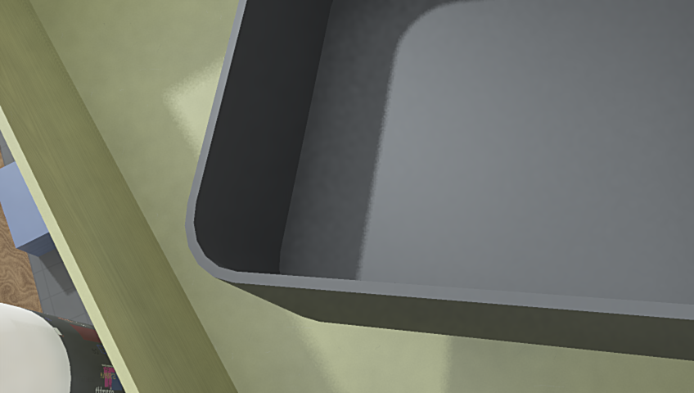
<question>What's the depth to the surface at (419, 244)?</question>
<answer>352 mm.</answer>
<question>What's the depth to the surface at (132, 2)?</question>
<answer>548 mm.</answer>
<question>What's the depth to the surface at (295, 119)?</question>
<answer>398 mm.</answer>
